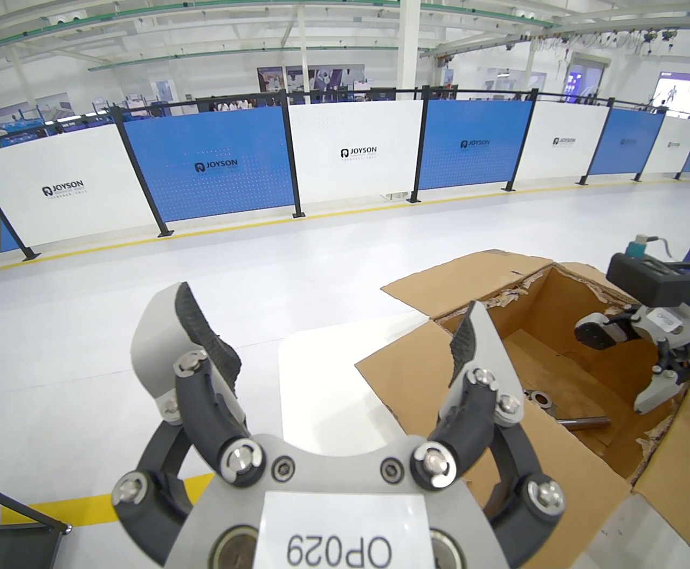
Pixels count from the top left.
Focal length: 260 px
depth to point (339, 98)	2487 millimetres
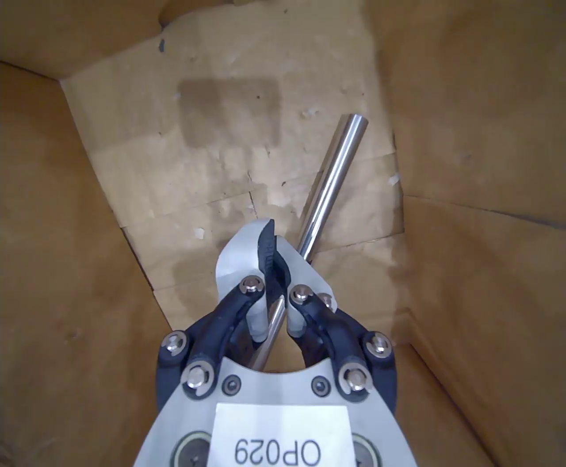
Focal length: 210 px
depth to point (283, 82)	481 millimetres
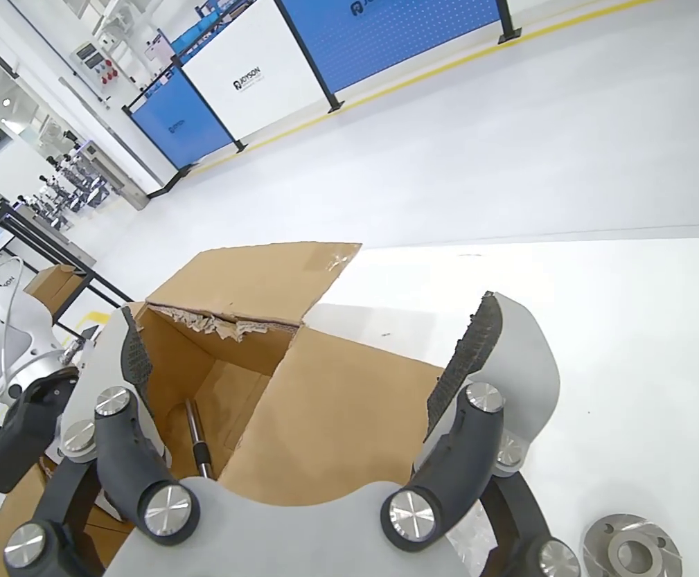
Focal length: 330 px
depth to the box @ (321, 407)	233 millimetres
